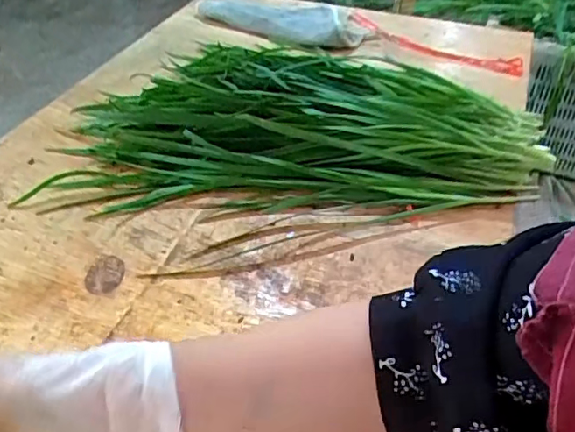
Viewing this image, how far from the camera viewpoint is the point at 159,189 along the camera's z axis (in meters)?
0.610

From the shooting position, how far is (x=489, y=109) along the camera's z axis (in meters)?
0.656

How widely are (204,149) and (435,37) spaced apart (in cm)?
59.1

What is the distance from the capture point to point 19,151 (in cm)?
67.6

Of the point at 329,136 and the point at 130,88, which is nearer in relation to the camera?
the point at 329,136

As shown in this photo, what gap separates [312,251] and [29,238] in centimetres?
28.5

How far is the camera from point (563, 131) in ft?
4.832

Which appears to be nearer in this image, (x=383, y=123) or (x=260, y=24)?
(x=383, y=123)

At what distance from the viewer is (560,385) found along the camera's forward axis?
236 mm

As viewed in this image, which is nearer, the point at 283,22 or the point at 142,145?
the point at 142,145

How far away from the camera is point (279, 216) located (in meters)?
0.583

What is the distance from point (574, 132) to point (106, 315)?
54.76 inches

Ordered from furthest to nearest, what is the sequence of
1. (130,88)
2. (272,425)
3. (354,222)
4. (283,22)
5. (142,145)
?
1. (283,22)
2. (130,88)
3. (142,145)
4. (354,222)
5. (272,425)

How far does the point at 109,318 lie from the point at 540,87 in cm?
134.3

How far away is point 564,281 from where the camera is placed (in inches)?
9.21

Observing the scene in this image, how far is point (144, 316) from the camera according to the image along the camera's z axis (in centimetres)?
48.8

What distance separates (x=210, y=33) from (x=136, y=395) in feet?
2.403

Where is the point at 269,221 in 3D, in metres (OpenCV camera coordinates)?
(-0.019, 0.005, 0.579)

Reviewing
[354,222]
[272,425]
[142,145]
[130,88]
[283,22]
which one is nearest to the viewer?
[272,425]

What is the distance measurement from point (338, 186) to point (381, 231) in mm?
71

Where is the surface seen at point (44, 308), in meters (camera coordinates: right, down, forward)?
(-0.216, 0.082, 0.494)

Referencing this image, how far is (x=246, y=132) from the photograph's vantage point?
63.8cm

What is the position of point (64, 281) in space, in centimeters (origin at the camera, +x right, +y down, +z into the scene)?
(-20.6, 6.1, 51.5)
